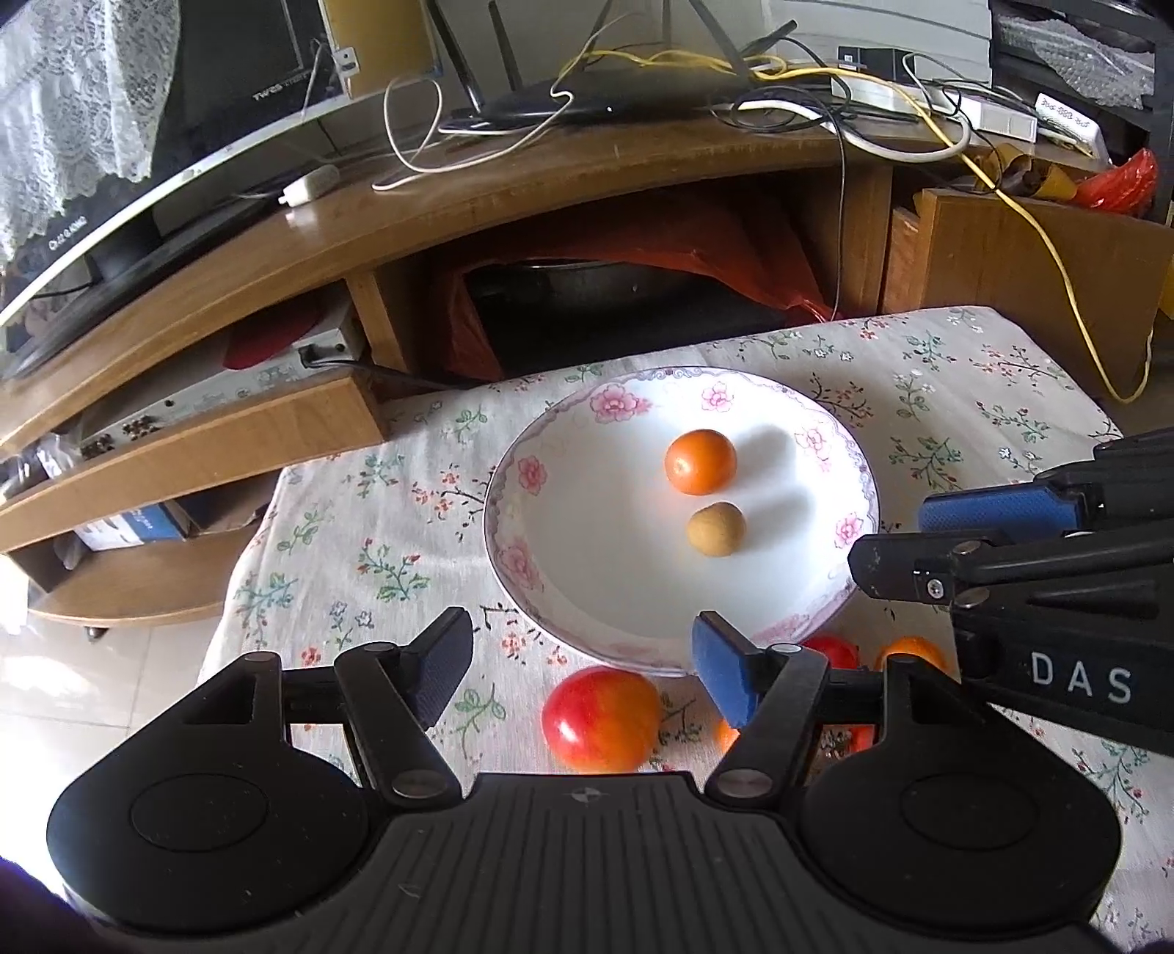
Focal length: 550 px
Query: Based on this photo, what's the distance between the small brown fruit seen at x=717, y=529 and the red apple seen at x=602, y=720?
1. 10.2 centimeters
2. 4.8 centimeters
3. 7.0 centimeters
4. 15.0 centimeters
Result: 1.
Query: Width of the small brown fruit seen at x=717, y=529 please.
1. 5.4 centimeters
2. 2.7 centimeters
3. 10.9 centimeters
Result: 2.
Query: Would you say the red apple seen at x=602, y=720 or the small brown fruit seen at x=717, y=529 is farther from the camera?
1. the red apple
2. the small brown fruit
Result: 2.
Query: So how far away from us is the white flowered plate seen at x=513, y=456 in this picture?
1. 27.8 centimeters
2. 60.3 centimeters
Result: 1.
